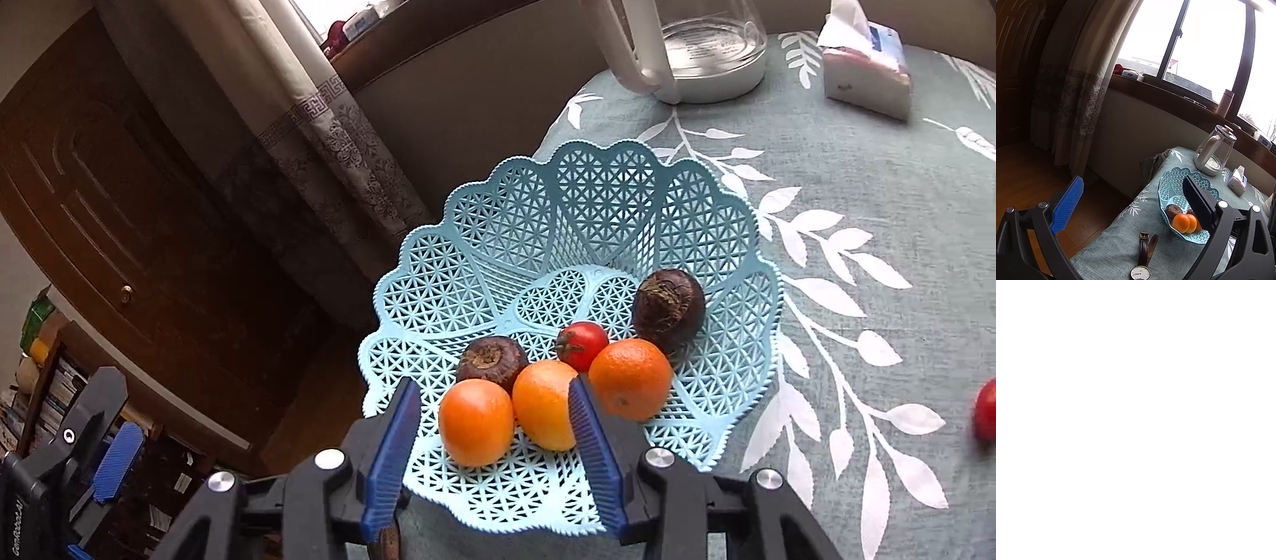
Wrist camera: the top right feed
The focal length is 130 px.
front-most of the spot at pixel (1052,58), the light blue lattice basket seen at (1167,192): the light blue lattice basket seen at (1167,192)
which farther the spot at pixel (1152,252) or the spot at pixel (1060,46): the spot at pixel (1060,46)
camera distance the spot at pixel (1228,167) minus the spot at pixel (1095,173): -53.1 centimeters
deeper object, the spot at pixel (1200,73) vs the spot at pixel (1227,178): the spot at pixel (1200,73)
